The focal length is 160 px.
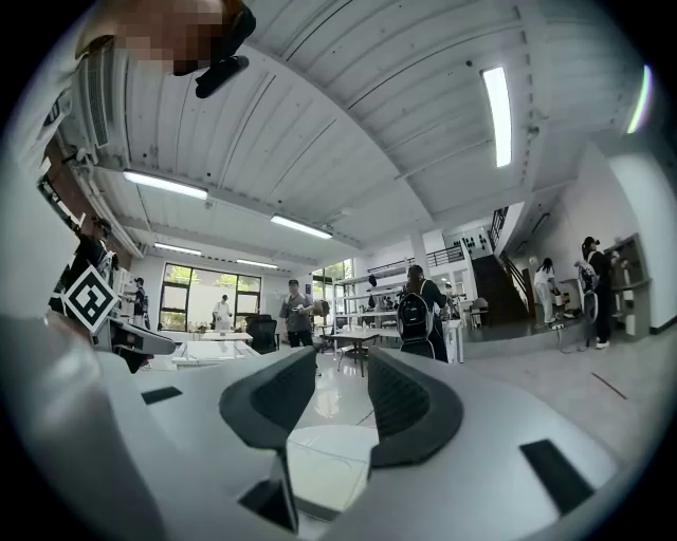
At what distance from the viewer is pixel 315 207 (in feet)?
9.217

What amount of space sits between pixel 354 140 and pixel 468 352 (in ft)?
12.801

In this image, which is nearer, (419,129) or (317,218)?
(419,129)

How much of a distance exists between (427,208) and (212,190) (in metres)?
3.884

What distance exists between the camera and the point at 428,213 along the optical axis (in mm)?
2771

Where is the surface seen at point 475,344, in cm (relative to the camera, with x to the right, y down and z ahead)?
(250.8, 141.0, 229.6)

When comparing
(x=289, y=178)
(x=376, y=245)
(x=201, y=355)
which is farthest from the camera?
(x=376, y=245)

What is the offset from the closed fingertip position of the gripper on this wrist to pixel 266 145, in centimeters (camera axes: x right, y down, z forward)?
(-88.4, -153.4, 140.6)

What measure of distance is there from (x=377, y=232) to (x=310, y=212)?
1758mm

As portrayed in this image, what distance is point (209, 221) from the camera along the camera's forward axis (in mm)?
2750

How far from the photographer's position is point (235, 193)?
216.1cm

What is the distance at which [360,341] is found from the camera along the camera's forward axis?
2.455 metres

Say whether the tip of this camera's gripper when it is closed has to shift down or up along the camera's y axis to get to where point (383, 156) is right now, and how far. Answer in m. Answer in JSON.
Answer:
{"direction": "up", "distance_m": 1.371}

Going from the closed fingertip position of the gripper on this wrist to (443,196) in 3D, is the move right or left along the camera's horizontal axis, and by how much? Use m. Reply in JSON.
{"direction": "right", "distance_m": 1.919}

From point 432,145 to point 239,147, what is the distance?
2385mm

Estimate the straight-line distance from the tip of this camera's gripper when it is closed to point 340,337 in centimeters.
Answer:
283.6

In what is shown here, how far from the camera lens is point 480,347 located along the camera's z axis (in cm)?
221.3

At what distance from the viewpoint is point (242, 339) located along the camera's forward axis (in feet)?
6.484

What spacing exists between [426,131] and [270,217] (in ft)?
8.597

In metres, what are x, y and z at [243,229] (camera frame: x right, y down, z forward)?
(-2.217, -0.910, 3.262)

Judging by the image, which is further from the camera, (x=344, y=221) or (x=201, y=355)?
(x=344, y=221)

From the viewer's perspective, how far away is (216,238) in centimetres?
339.4

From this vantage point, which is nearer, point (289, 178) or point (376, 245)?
point (289, 178)

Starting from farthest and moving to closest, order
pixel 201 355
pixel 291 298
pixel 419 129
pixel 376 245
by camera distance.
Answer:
pixel 376 245 > pixel 291 298 > pixel 419 129 > pixel 201 355

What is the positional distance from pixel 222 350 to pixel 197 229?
11.266ft

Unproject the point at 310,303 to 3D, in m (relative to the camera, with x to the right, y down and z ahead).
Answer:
(-0.548, 0.613, 2.796)

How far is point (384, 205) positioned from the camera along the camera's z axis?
282.2 cm
